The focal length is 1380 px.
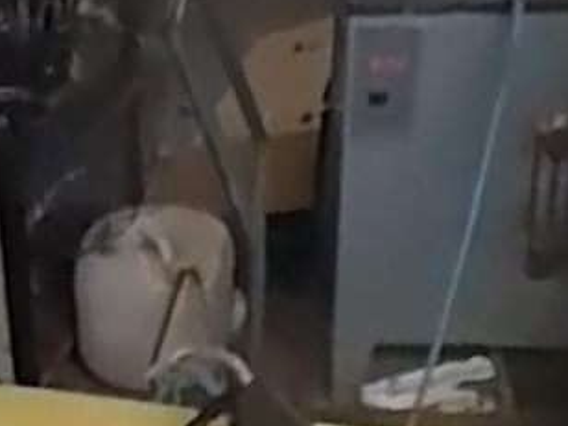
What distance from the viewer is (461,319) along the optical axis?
7.927 feet

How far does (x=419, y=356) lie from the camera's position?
246.6 centimetres

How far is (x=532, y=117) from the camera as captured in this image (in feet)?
7.49

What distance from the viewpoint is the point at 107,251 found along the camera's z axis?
2.67 m

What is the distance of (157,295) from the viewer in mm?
2671

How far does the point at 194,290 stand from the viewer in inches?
103.32

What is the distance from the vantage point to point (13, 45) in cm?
159.2
